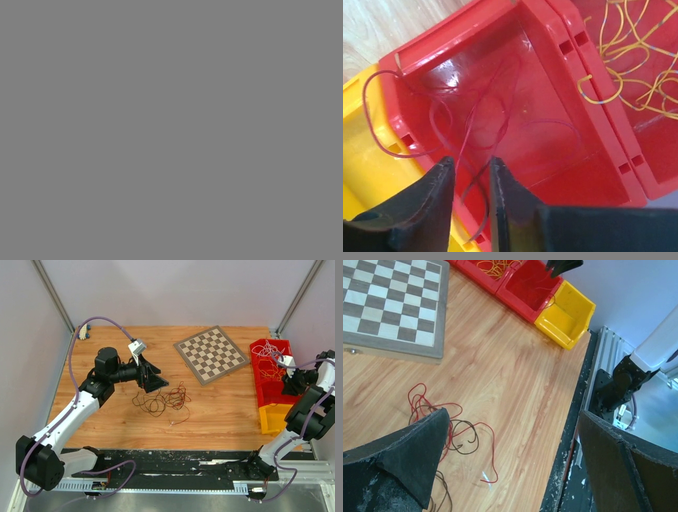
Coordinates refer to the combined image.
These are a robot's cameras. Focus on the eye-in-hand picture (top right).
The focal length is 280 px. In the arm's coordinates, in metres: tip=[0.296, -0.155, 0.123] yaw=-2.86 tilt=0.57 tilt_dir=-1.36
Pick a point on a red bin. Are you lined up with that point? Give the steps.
Red bin: pixel (571, 173)
Going straight down, the gripper lands at: (468, 114)
Offset right in the picture ≈ 0.093 m
Offset up in the picture ≈ -0.054 m
Picture right, in the arm's axes = (cos(yaw), sin(yaw)) = (cos(-2.86), sin(-2.86)) = (-0.961, -0.278)
Picture up, in the arm's axes = (-sin(yaw), cos(yaw)) = (0.278, -0.961)
Move = offset right × picture right + offset up × picture up = 0.093 × (-0.961, -0.278) + (-0.054) × (0.278, -0.961) = (-0.104, 0.026) m
New position = tip + move = (0.296, -0.155) + (-0.104, 0.026) = (0.192, -0.129) m
Length of the move = √((-0.104)² + 0.026²) = 0.107 m
Lined up (within 0.02 m)? 0.107 ≥ 0.02, so no
